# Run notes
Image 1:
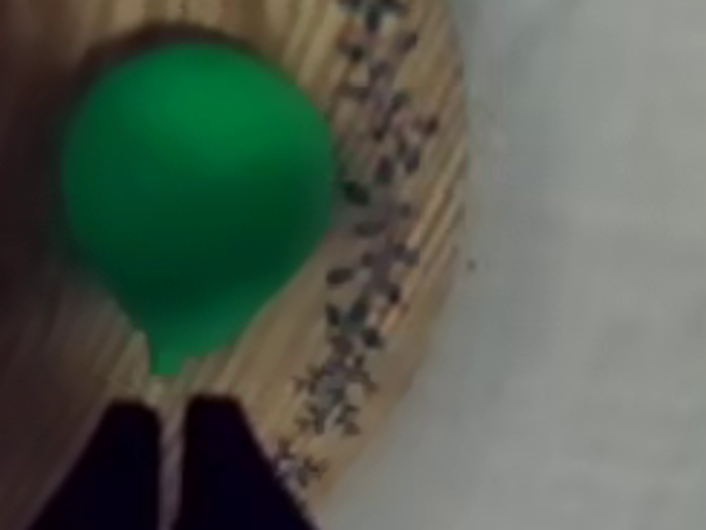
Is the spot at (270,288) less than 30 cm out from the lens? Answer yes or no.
Yes

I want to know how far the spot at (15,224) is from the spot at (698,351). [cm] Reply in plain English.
They're about 20.5 cm apart.

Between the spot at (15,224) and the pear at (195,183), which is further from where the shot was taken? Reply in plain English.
I think the spot at (15,224).

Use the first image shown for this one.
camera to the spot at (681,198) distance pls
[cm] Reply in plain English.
Estimated at 32.6 cm.

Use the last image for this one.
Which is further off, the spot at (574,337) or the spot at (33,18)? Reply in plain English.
Probably the spot at (574,337).

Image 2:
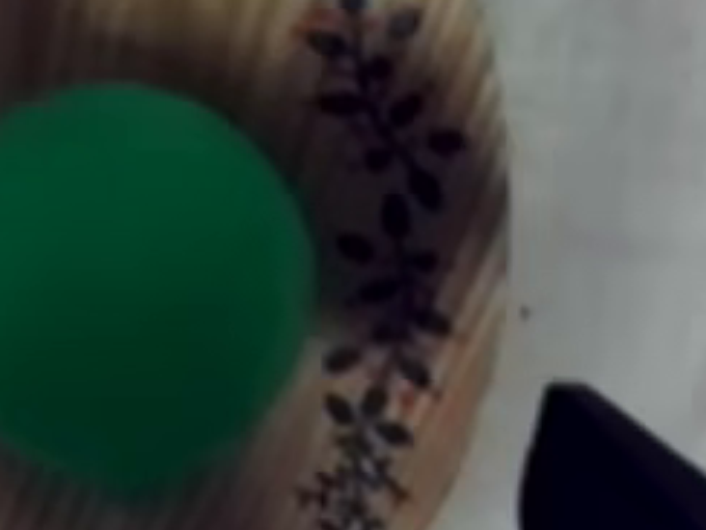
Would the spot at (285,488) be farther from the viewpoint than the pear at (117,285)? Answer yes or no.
Yes

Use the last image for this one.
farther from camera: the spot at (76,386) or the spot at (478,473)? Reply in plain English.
The spot at (478,473), by depth.

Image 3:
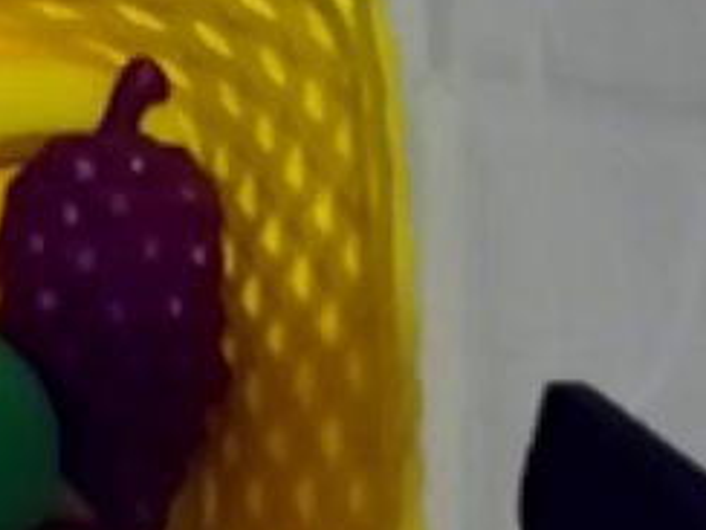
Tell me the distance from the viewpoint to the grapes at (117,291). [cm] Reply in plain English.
Estimated at 27.2 cm.

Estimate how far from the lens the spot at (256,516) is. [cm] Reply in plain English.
Estimated at 28.6 cm.

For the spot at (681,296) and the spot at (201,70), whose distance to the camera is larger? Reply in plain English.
That would be the spot at (681,296).

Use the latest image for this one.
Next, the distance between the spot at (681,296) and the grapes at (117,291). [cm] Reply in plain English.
Looks like 21.7 cm.

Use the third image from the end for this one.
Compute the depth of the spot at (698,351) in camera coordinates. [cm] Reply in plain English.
About 33.7 cm from the camera.

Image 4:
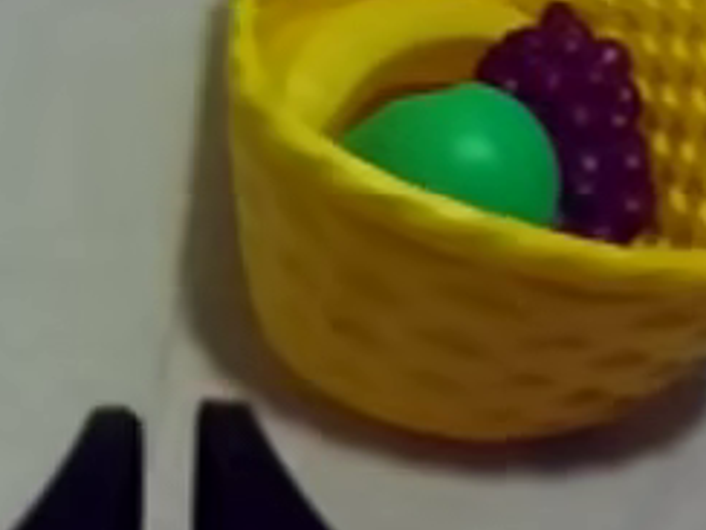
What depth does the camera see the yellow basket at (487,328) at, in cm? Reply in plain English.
It's 26.6 cm away.

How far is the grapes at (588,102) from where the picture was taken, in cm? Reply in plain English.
37.0 cm or so.

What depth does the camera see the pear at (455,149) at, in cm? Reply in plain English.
About 32.8 cm.

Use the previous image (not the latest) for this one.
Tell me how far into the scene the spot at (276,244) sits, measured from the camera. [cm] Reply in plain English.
It's about 29.5 cm away.

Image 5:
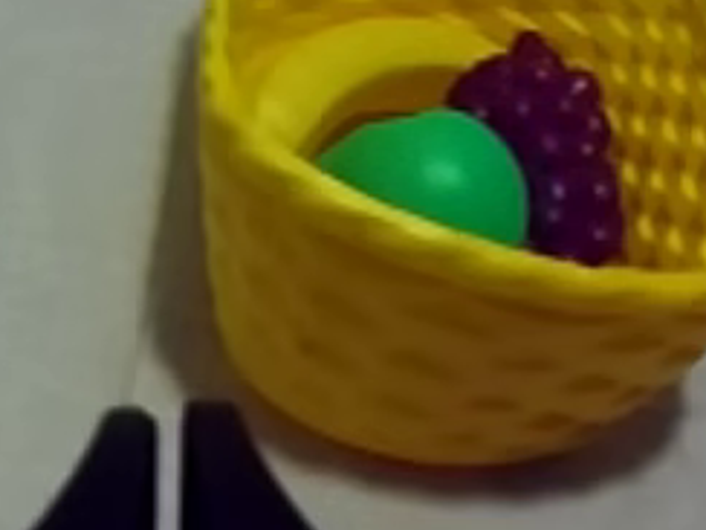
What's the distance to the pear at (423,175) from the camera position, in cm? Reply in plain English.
Looks like 32.9 cm.

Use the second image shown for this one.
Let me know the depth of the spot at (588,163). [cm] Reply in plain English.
It's roughly 22.3 cm from the lens.

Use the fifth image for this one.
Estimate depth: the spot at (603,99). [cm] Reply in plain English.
41.3 cm or so.

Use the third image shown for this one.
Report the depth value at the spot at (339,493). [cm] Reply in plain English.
The spot at (339,493) sits about 26.0 cm away.

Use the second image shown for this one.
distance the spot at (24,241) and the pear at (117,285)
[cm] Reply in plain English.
Just about 1.5 cm.

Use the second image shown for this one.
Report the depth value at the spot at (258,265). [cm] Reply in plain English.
Close to 16.6 cm.

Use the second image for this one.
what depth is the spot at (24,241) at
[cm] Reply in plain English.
It's 15.6 cm away.

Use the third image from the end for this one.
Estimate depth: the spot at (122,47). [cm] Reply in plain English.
Approximately 30.7 cm.

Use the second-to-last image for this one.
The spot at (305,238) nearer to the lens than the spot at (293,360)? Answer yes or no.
Yes

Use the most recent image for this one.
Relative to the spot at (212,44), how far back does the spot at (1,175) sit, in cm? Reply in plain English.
by 9.7 cm

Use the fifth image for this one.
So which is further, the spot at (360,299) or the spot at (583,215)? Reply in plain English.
I'd go with the spot at (583,215).

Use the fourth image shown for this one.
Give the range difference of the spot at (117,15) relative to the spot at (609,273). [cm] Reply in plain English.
It's 16.7 cm farther away.

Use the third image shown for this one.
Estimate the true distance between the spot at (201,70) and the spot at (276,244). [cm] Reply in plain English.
My estimate is 5.4 cm.

